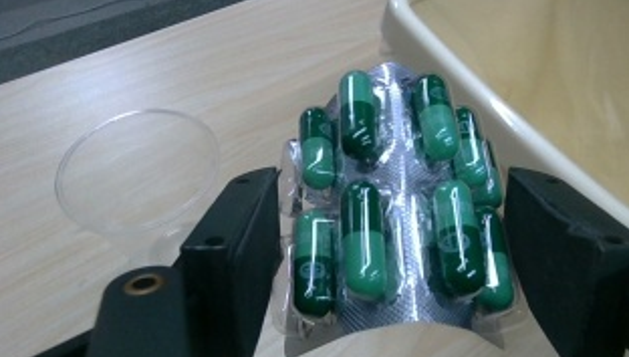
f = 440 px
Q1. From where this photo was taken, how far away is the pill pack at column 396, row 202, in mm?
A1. 93

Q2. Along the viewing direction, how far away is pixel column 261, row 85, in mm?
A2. 375

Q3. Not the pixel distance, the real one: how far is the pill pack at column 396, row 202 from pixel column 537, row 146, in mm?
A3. 76

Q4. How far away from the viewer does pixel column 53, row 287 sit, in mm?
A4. 274

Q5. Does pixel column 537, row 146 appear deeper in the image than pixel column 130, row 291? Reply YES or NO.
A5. YES

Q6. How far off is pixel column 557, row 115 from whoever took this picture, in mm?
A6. 298

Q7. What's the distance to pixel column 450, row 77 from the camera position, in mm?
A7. 161

